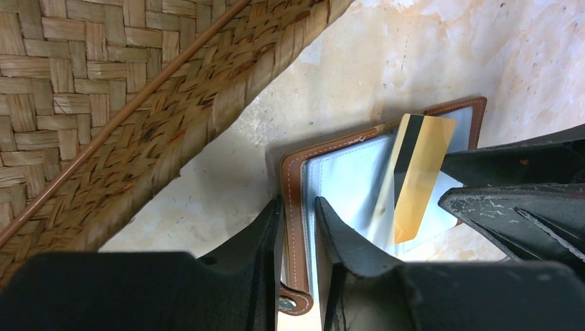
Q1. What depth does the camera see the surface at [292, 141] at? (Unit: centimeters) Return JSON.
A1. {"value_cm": 14.4}

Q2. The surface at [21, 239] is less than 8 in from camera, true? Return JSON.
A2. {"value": true}

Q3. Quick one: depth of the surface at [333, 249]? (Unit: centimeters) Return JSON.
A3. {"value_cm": 8.5}

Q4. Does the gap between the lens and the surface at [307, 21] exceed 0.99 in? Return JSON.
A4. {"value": true}

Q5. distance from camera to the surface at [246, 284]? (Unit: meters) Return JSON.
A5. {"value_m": 0.065}

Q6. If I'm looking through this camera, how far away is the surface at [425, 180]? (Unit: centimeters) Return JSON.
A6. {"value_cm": 18.7}

